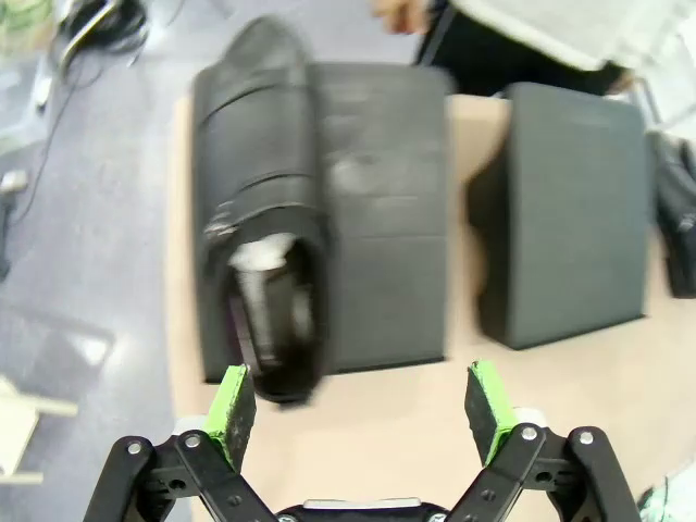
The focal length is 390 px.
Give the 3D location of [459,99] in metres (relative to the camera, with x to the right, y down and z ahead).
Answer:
(0.137, -0.203, 0.438)

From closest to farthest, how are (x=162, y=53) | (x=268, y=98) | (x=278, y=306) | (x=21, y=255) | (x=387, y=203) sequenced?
1. (x=268, y=98)
2. (x=278, y=306)
3. (x=387, y=203)
4. (x=21, y=255)
5. (x=162, y=53)

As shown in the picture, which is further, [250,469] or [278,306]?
[250,469]

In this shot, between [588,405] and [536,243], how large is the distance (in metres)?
0.254

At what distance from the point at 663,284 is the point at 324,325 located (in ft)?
1.804

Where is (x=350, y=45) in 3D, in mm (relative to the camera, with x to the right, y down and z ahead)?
(15, -888, 1414)

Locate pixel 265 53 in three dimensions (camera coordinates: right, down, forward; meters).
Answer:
(-0.059, -0.153, 0.252)

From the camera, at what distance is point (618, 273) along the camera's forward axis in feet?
1.200

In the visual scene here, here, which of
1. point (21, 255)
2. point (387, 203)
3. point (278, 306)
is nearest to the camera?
point (278, 306)

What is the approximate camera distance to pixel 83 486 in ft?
3.400

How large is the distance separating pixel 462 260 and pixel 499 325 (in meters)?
0.085

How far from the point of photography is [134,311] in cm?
116.2

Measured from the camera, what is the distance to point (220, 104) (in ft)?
0.816

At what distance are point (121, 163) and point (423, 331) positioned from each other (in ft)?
4.301

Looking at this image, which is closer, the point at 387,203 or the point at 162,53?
the point at 387,203

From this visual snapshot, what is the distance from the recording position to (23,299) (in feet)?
3.597

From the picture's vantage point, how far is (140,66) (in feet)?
4.160

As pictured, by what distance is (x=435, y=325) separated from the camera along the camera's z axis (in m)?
0.330

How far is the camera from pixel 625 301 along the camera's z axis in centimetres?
37.3

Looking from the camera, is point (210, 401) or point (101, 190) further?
point (101, 190)

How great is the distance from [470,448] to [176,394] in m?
0.319

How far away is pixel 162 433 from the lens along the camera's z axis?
111.9 cm

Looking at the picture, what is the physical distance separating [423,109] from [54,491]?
1691 millimetres
